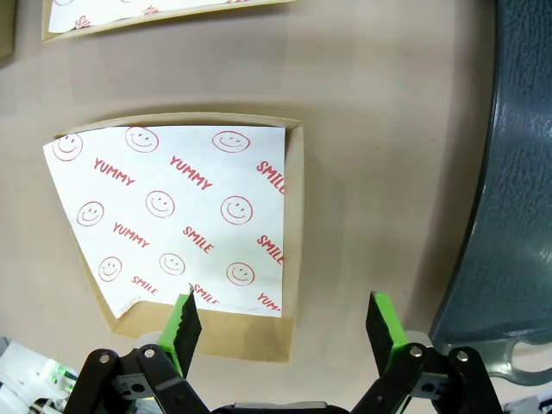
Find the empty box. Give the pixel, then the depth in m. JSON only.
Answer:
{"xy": [293, 216], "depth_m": 0.166}

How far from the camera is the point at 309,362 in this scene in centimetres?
21.8

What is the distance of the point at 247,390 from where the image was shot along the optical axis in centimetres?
24.4

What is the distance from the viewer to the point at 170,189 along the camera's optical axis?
0.531ft

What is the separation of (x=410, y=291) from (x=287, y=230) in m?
0.088

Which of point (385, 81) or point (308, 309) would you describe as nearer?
point (385, 81)

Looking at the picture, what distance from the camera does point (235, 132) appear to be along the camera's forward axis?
0.455ft

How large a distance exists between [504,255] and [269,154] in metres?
0.157

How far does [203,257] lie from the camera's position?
0.610 ft

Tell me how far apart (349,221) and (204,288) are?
0.335 ft

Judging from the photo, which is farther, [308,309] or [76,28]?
[308,309]

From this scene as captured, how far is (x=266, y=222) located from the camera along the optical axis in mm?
170

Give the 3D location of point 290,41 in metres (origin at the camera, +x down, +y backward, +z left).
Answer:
(-0.080, -0.131, -0.005)

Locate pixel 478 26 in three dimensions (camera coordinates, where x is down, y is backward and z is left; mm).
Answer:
(-93, -113, -98)

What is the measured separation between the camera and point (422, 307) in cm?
18.5

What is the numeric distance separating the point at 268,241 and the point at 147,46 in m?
0.126

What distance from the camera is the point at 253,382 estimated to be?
0.781 feet

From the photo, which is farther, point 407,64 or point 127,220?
point 127,220
